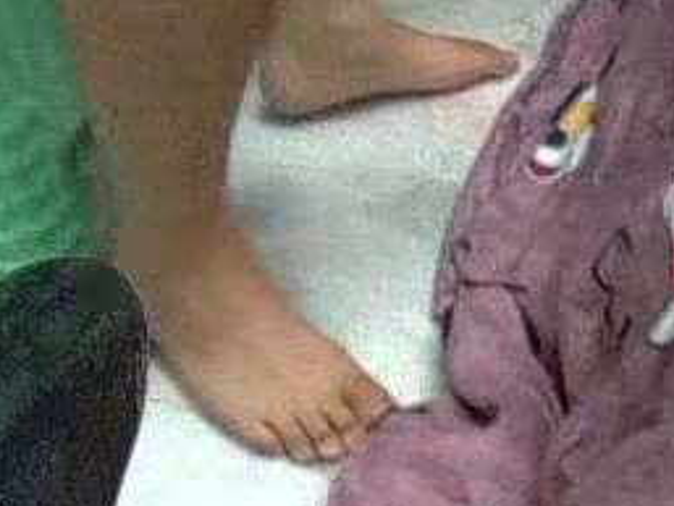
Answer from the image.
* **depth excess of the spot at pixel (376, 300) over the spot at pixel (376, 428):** 148 millimeters
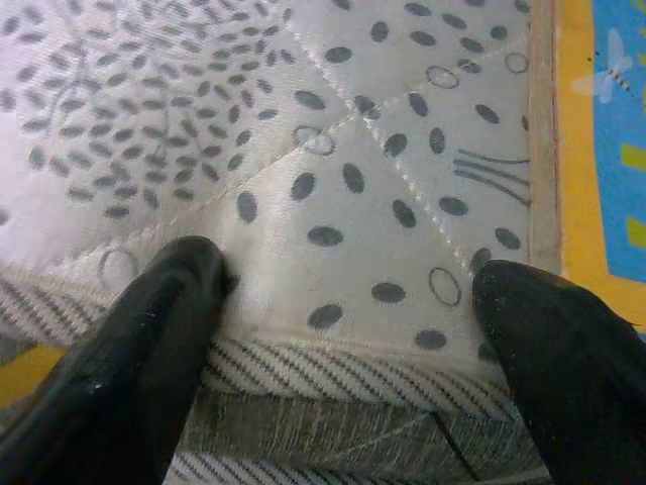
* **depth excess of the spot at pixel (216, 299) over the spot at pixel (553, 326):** 22 millimeters
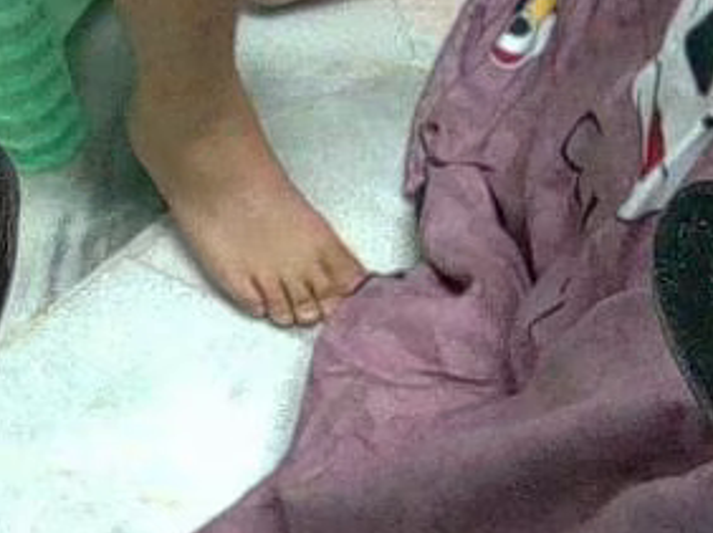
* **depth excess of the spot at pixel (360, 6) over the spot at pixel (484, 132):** 151 millimeters
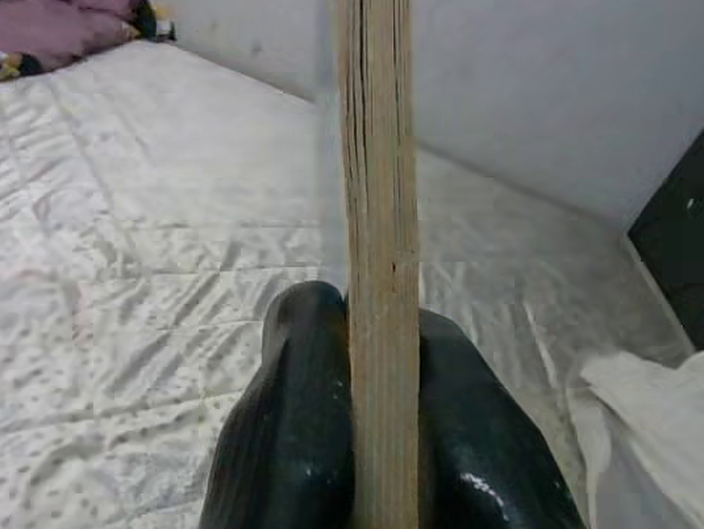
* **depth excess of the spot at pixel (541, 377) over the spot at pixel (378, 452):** 699 millimeters
